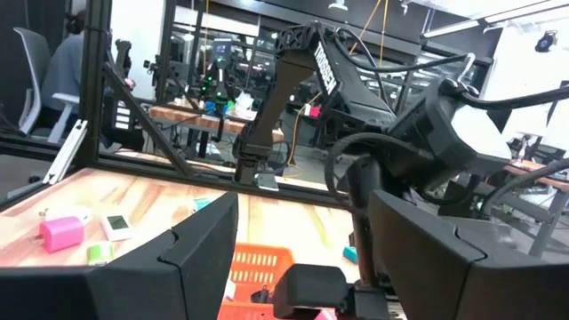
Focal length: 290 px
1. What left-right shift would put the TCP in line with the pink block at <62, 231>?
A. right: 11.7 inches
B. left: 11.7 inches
B. left: 11.7 inches
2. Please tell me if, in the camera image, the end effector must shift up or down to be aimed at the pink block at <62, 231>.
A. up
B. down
B. down
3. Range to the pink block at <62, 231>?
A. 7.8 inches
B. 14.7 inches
B. 14.7 inches
